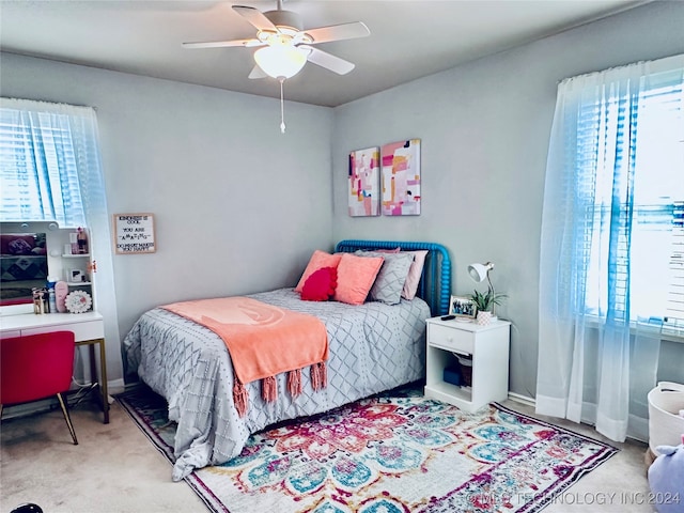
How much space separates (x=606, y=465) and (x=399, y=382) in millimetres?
1441

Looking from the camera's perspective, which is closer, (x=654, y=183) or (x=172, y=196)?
(x=654, y=183)

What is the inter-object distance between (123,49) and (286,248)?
2.24m

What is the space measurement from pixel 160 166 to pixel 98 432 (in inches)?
83.9

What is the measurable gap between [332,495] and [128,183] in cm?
289

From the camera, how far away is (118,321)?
11.9 feet

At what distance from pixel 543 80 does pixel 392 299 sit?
1917 millimetres

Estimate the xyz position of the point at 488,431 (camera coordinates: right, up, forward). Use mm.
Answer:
(936, -1114, 2818)

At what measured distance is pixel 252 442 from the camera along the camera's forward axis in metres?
2.71

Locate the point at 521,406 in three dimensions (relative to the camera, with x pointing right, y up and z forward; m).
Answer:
(1.29, -1.08, 3.20)

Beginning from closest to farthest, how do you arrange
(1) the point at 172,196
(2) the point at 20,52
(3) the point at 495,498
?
1. (3) the point at 495,498
2. (2) the point at 20,52
3. (1) the point at 172,196

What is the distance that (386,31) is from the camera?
2.86 meters

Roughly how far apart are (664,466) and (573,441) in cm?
67

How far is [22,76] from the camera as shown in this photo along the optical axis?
3195 millimetres

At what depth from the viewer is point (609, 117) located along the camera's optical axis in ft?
8.60

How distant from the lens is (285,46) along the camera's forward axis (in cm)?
228

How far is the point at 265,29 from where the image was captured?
7.16 ft

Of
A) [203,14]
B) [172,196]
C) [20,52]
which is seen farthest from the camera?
[172,196]

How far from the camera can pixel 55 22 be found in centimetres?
262

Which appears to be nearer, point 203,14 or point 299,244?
point 203,14

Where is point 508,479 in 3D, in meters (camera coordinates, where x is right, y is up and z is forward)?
(0.86, -1.15, 2.29)

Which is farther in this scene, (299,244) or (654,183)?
(299,244)

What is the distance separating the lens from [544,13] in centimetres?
261
